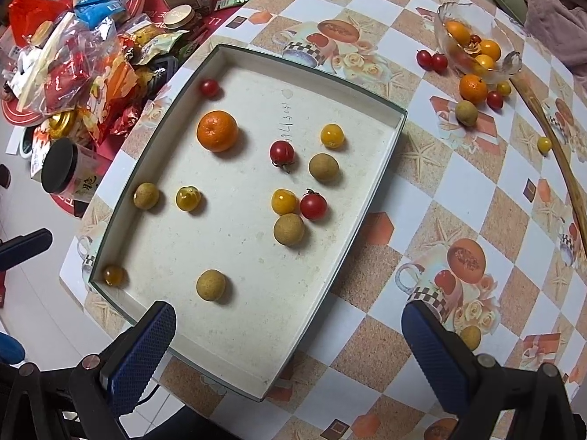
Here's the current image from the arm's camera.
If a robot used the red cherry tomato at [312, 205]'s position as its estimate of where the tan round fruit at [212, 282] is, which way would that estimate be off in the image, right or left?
right
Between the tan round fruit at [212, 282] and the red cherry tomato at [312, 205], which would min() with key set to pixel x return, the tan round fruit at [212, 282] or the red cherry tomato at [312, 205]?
the tan round fruit
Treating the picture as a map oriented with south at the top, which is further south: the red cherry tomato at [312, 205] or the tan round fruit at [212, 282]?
the red cherry tomato
